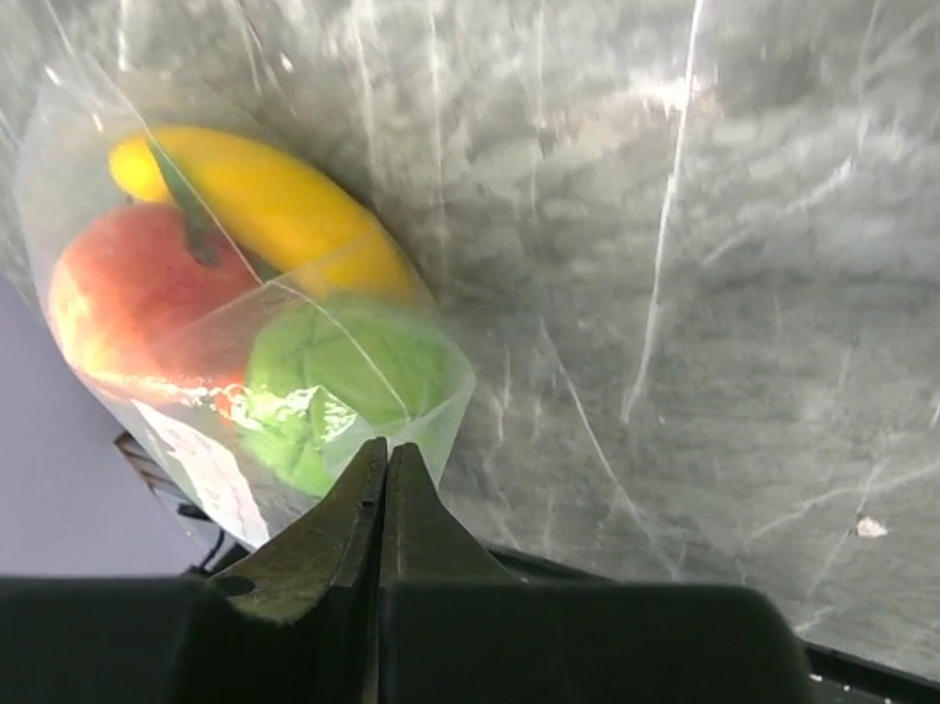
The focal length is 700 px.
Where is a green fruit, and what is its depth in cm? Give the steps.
Pixel: (349, 372)
Endpoints: (240, 420), (460, 356)
Apparent span = √((460 - 240)² + (420 - 356)²) = 229 px
Actual span ≈ 7.1 cm
Depth = focal length × actual span / apparent span = 700 × 7.1 / 229 = 21.7 cm
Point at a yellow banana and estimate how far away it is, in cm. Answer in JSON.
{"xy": [285, 212], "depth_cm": 21.9}
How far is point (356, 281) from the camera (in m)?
0.213
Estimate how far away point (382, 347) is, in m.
0.205
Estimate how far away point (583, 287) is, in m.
0.224
